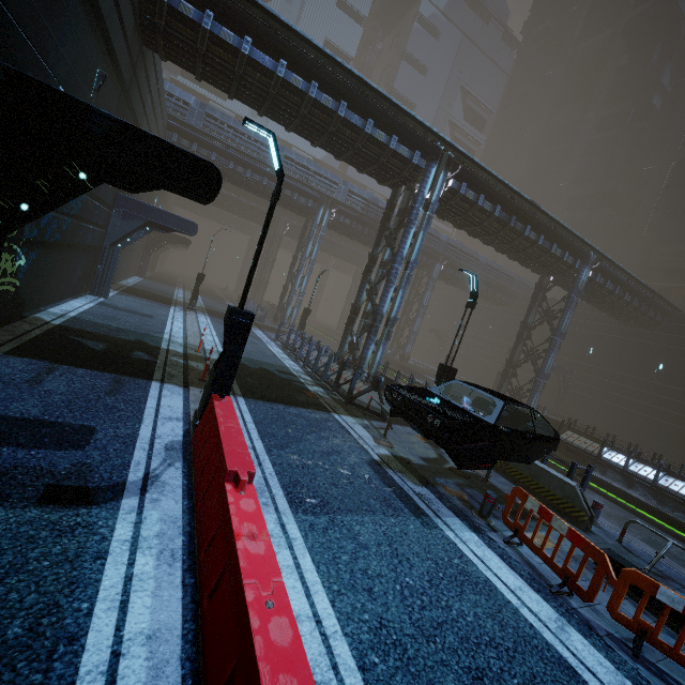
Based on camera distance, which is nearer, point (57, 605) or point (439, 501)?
point (57, 605)

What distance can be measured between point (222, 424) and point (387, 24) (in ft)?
273

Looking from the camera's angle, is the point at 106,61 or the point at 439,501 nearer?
the point at 439,501

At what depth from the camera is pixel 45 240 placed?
9578 millimetres

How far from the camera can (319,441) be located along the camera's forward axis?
814cm

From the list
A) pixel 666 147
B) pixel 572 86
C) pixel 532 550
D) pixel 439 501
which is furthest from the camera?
pixel 572 86

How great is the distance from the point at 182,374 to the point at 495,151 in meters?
79.8

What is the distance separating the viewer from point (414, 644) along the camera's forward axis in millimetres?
3633

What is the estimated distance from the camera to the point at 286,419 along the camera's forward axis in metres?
8.86

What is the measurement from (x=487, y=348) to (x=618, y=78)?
4546cm

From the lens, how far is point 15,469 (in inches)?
164

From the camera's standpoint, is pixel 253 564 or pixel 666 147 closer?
pixel 253 564

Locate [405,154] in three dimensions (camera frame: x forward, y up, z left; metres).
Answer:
(15.71, 8.62, -2.87)

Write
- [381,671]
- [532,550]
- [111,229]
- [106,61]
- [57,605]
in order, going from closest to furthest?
[57,605], [381,671], [532,550], [106,61], [111,229]

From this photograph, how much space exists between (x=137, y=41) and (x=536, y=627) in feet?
63.3

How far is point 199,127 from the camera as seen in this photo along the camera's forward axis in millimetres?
24234

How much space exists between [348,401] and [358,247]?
37859 millimetres

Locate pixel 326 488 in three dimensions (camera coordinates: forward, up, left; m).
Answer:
(6.15, -2.62, 0.28)

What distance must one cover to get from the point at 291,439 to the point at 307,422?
1.44 meters

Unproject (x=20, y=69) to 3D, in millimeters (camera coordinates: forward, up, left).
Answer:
(6188, 4940, 5810)

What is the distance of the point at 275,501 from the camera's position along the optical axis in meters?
5.27

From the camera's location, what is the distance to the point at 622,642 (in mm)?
4758

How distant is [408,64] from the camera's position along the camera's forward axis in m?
55.6
